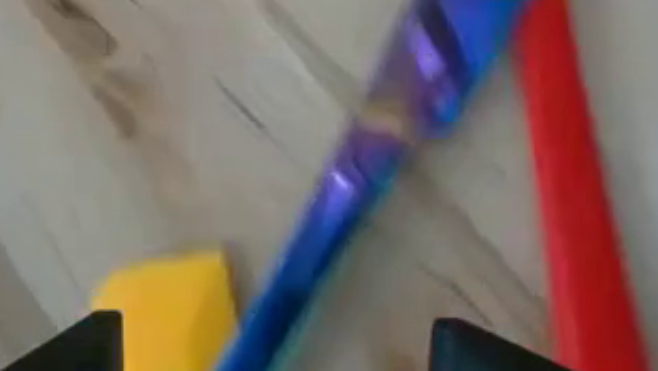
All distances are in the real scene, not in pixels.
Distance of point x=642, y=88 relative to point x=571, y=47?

1.6 cm

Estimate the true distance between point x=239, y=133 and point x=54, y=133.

5.0 cm

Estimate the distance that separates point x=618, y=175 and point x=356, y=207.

5.2 cm

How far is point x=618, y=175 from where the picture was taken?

15.0 cm

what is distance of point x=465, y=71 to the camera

14.9 cm

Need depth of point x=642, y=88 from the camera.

15.1 cm

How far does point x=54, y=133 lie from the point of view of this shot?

17.2 cm

